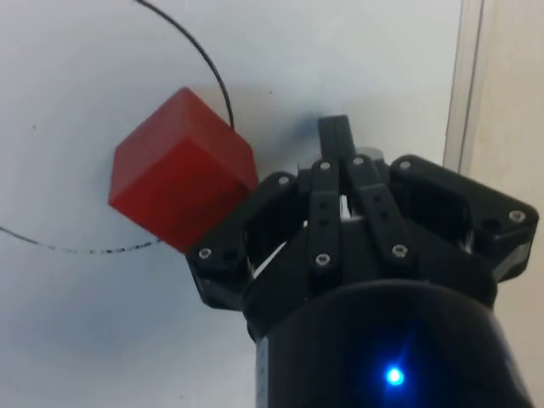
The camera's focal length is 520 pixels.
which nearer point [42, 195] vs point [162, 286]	Point [42, 195]
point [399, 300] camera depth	11.9 centimeters
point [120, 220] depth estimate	29.1 centimeters
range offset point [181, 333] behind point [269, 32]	12.2 centimeters
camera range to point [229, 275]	16.2 centimeters
